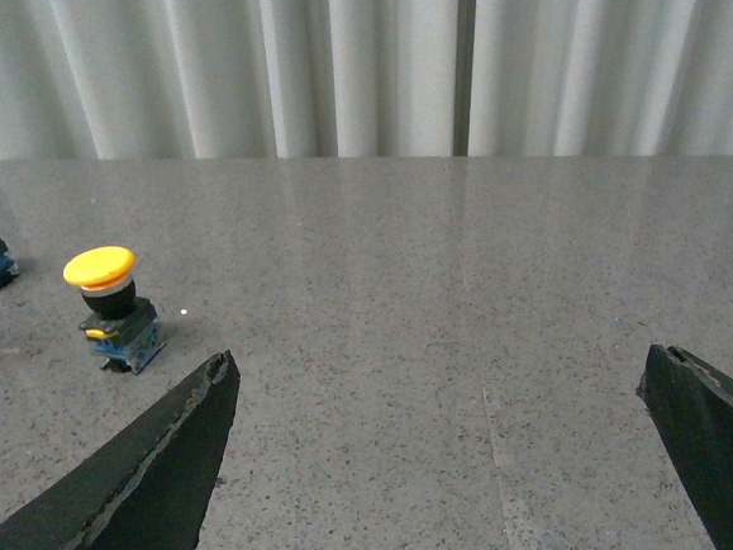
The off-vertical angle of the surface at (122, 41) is 2 deg.
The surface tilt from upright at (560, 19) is 0 deg.
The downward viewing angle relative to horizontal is 33 deg.
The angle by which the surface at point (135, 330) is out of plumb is 5 deg.
